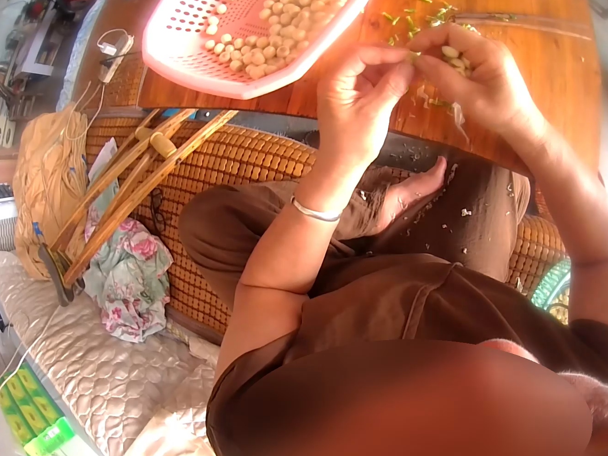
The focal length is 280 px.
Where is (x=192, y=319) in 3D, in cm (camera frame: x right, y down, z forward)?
(-30.4, 24.1, 69.2)

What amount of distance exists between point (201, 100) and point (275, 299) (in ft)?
0.922

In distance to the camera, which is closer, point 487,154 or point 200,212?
point 487,154

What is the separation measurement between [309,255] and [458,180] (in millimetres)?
321

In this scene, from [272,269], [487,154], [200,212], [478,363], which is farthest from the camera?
[200,212]

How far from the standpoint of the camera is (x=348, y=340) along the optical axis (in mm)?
243

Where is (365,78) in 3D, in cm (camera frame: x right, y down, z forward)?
(5.6, -14.4, 23.9)

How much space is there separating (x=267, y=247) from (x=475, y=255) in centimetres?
32.3

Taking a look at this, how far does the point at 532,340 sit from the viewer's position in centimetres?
18.6

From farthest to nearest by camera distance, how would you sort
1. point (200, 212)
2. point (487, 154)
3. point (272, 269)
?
1. point (200, 212)
2. point (272, 269)
3. point (487, 154)

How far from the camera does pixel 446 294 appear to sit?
0.894 feet

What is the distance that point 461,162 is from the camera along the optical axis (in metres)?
0.463

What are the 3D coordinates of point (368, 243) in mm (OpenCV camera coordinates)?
(121, 28, 525)

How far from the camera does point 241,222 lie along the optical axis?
422 mm

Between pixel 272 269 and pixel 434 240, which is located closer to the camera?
pixel 272 269

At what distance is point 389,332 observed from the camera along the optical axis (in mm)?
244

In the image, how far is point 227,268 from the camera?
1.453 feet

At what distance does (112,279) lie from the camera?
2.163 ft

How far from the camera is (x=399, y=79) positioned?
20.4 centimetres

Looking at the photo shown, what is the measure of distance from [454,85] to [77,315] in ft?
3.446

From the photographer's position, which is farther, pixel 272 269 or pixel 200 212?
pixel 200 212

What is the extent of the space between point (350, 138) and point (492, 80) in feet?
0.433

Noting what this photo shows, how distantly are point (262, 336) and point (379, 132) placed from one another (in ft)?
0.745
